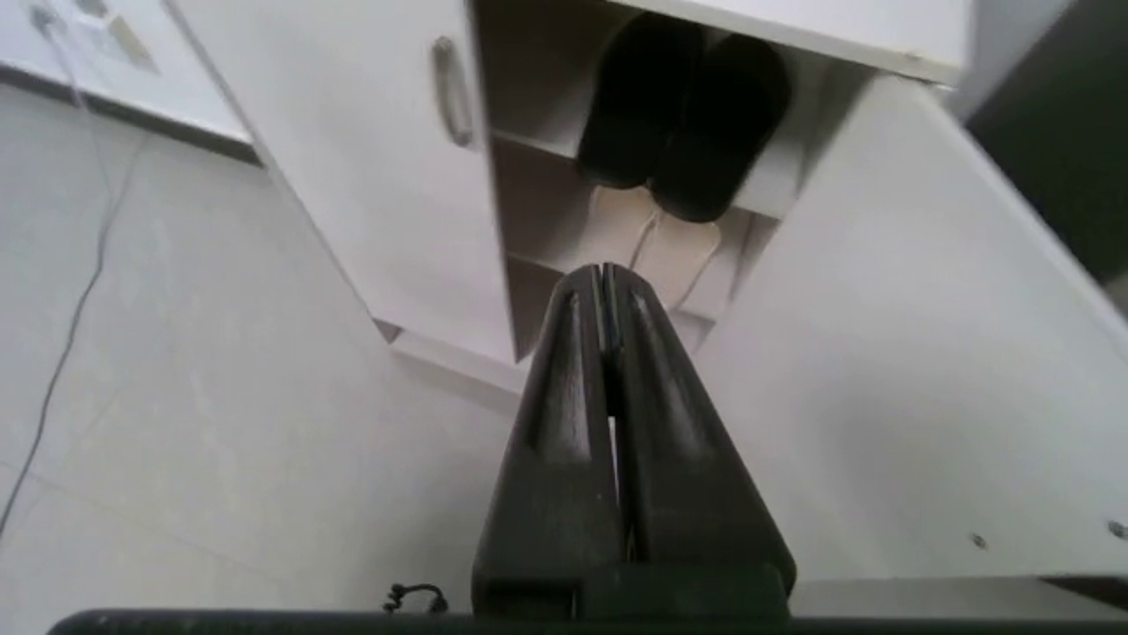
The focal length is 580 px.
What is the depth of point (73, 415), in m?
1.136
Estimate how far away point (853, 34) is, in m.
0.328
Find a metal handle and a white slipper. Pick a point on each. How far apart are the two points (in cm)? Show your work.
Metal handle: pixel (445, 55), depth ~ 43.3 cm
White slipper: pixel (679, 246), depth ~ 80.0 cm
Offset across the image ~ 26.8 cm
Depth offset = 80.0 - 43.3 = 36.7 cm
Straight-line distance = sqrt(offset across the image**2 + depth offset**2) = sqrt(26.8**2 + 36.7**2) = 45.4 cm
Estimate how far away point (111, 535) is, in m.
1.058
